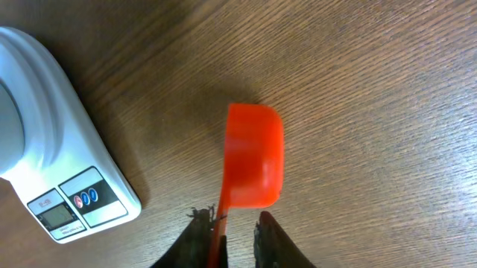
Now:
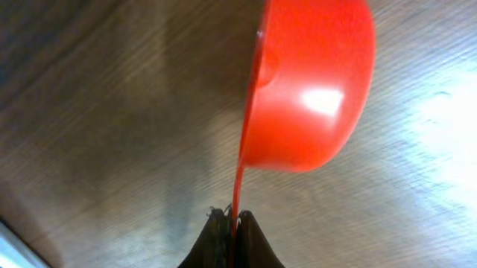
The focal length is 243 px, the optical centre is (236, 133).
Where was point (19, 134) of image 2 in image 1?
[141, 88]
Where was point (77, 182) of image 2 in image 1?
[175, 128]
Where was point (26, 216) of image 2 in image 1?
[131, 154]
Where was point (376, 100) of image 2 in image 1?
[428, 68]
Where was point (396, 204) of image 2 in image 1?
[441, 160]
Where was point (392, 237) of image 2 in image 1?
[436, 191]
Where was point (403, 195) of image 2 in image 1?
[448, 153]
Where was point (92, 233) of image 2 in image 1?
[178, 172]
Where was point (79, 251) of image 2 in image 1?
[164, 188]
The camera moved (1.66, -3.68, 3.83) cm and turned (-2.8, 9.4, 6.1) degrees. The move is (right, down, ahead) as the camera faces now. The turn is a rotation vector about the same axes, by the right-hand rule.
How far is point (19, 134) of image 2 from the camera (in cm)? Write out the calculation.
Match in image 1: (141, 88)
Lens distortion: small
Corrected for the turn = (141, 88) rotated by (2.8, -9.4, -6.1) degrees = (85, 85)
Disparity in x = 85 − 19 = 66 px
Pixels from centre = 85 − 236 = -151 px
Depth = (focal length × move right − pixels from centre × move ahead) ÷ disparity = (243 × 1.66 − (-151) × 3.83) ÷ 66 = (403.38 − (-578.33)) ÷ 66 = 981.71 ÷ 66 = 14.9 cm
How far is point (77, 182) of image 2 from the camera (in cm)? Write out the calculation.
Match in image 1: (175, 128)
Lens distortion: small
Corrected for the turn = (175, 128) rotated by (2.8, -9.4, -6.1) degrees = (129, 125)
Disparity in y = 125 − 182 = -57 px
Pixels from centre = 125 − 133 = -8 px
Depth = (focal length × move down − pixels from centre × move ahead) ÷ disparity = (243 × (-3.68) − (-8) × 3.83) ÷ (-57) = (-894.24 − (-30.64)) ÷ (-57) = -863.6 ÷ (-57) = 15.2 cm
